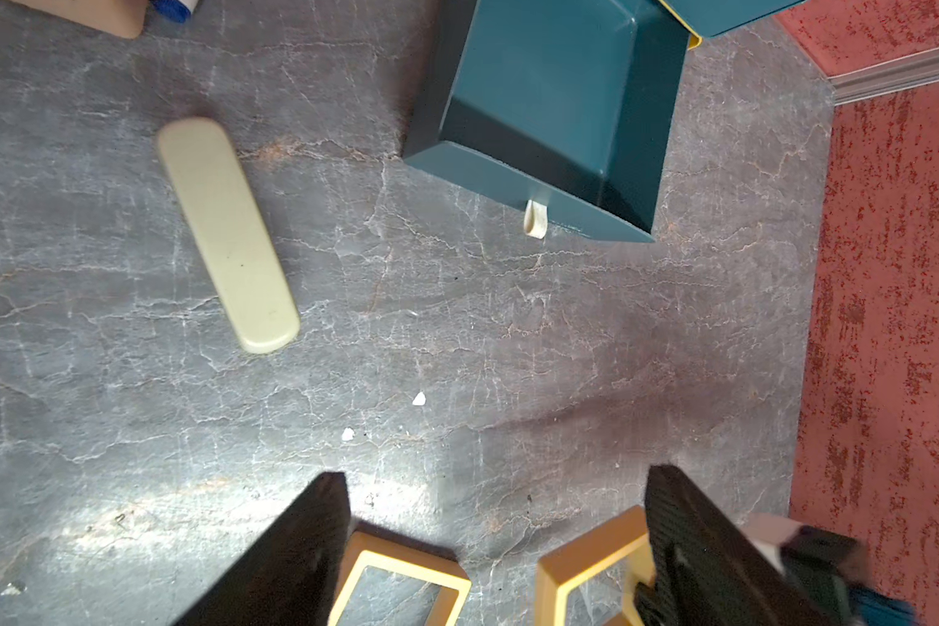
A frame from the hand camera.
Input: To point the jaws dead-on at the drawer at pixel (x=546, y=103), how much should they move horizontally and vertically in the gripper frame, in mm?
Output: In the end effector's frame, pointing the fingers straight at the drawer at pixel (x=546, y=103) calls for a shift of 39mm right and 38mm up.
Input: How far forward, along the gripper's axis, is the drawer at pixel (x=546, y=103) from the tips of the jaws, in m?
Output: Estimated 0.287m.
